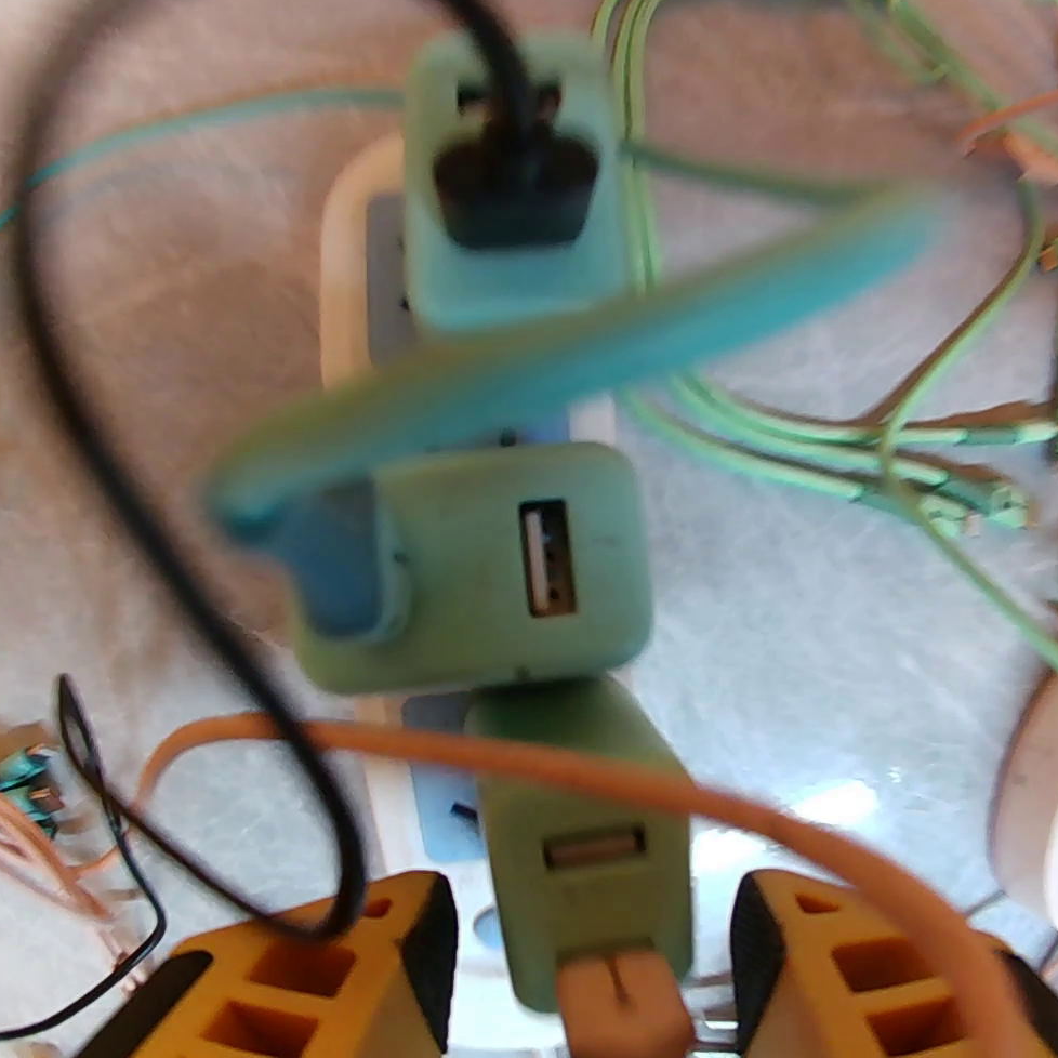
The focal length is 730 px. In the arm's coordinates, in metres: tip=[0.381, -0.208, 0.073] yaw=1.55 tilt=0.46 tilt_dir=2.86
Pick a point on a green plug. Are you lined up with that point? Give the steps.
Green plug: at (585, 816)
Spot straight below the gripper: (534, 863)
Gap right in the picture ≈ 0.005 m
Gap up in the picture ≈ 0.012 m
Picture right, in the arm's axes = (cos(yaw), sin(yaw)) = (cos(1.55), sin(1.55)) = (0.021, 1.000)
Picture up, in the arm's axes = (-sin(yaw), cos(yaw)) = (-1.000, 0.021)
Move = gap right · picture right + gap up · picture up = 0.005 · (0.021, 1.000) + 0.012 · (-1.000, 0.021) = (-0.012, 0.005) m
New position = tip + move = (0.381, -0.208) + (-0.012, 0.005) = (0.369, -0.203) m
Length of the move = √((-0.012)² + 0.005²) = 0.013 m
Lined up (within 0.02 m)? 0.013 < 0.02, so yes
